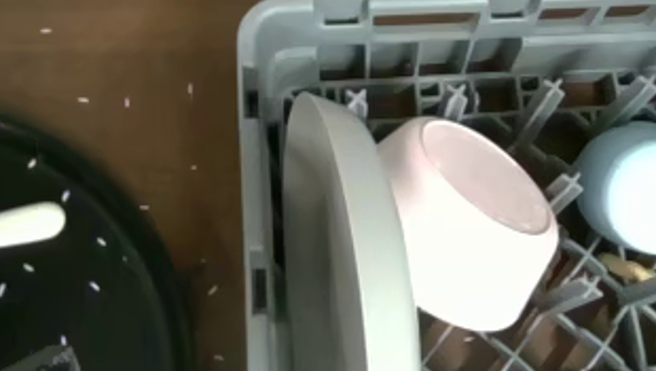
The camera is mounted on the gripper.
How far do you reckon the spot at pixel <485, 350> is from the spot at pixel <390, 37>, in centimetres? Just the number. 19.1
How far from the camera would you say the spot at pixel <485, 350> is, in centimetres? Just the number. 39.9
How far from the camera would you say the spot at pixel <453, 79> is, in centimetres? Just the number. 44.1
Say whether the spot at pixel <574, 295> is located less than 25cm from the camera that shot this. (Y/N) N
whether the spot at pixel <392, 299> is farther from the viewer than the spot at pixel <570, 344>
(Y/N) N
What's the z-distance of the spot at pixel <295, 257> from the camera, in centimetres? Just the number. 34.0
what is distance of the spot at pixel <390, 37> to the camera
Measure in centimetres. Just the number. 39.7
